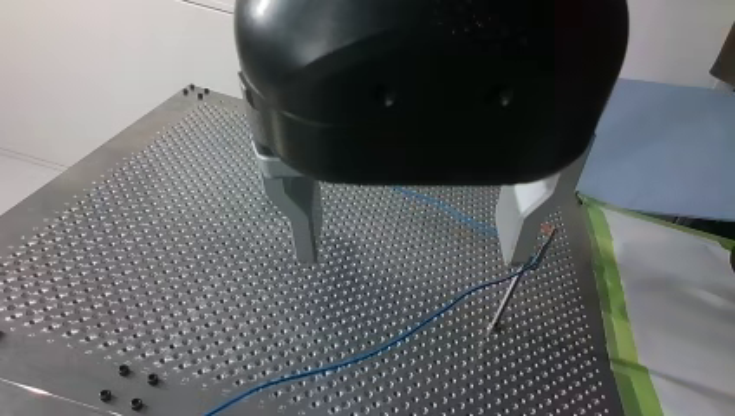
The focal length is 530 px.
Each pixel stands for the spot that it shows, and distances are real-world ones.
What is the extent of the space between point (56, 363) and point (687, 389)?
72.5 cm

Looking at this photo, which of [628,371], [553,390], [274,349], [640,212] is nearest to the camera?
[274,349]

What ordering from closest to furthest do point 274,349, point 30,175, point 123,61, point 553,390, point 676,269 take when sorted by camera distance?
point 274,349 < point 553,390 < point 676,269 < point 123,61 < point 30,175

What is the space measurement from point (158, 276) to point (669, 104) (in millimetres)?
1232

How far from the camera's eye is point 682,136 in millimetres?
1207

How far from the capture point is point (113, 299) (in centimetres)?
58.7

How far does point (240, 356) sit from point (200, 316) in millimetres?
71

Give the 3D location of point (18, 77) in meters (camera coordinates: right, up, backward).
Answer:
(-1.112, 0.461, -1.649)

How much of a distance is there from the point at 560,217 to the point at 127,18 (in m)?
1.287

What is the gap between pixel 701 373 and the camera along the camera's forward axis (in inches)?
27.64

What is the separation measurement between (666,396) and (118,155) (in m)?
0.834

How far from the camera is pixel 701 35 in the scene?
4.689 ft

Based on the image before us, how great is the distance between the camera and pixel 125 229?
2.243 ft

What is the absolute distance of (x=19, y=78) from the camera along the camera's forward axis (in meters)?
1.650

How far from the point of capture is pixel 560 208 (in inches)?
38.90

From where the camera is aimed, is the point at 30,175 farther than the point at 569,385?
Yes

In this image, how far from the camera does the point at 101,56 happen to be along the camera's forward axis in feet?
5.119

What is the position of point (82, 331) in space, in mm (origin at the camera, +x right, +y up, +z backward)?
(-299, -110, -543)

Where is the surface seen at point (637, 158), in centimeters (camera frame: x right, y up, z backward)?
(57.8, 14.5, -116.1)

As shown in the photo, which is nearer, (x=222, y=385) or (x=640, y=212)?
(x=222, y=385)

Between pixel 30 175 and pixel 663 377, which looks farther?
pixel 30 175

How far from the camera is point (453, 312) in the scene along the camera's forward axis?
688mm

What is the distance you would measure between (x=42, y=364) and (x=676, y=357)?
2.490 feet
